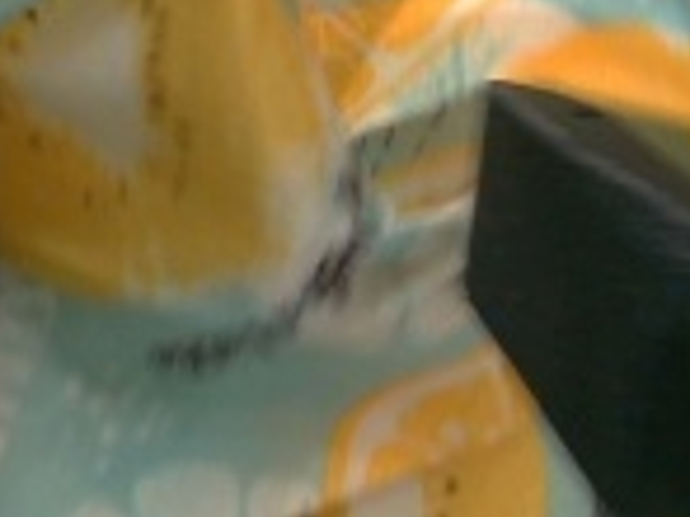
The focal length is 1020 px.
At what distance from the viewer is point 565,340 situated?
9.7 cm

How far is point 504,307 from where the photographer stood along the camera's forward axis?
0.353 ft

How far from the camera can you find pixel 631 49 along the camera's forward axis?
126 mm

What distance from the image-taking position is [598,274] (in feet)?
0.295

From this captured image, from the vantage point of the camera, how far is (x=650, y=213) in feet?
0.282
